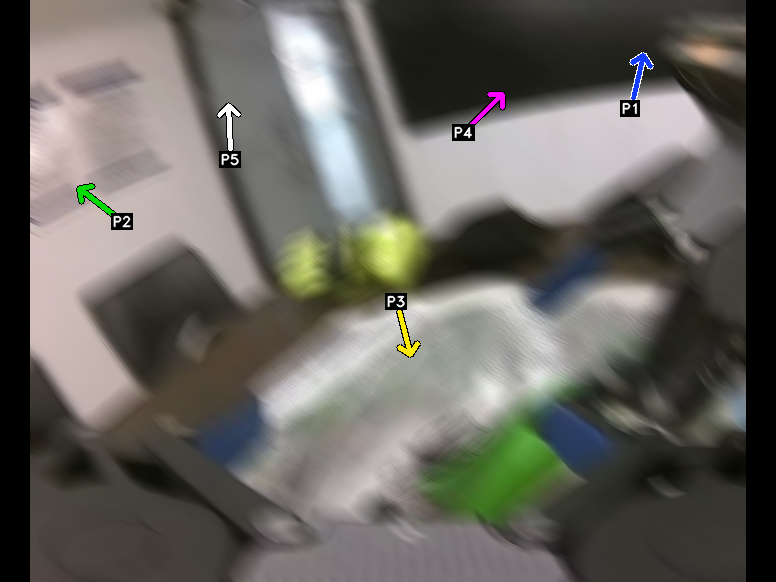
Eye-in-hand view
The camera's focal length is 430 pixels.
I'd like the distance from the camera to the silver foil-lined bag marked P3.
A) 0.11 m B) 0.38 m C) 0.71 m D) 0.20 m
B
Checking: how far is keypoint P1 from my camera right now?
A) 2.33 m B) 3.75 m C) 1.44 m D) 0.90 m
C
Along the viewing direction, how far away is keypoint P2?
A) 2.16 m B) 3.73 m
A
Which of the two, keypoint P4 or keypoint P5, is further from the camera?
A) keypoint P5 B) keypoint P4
A
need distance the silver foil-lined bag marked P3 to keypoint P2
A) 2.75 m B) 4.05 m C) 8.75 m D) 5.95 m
A
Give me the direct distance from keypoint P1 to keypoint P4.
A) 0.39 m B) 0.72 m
B
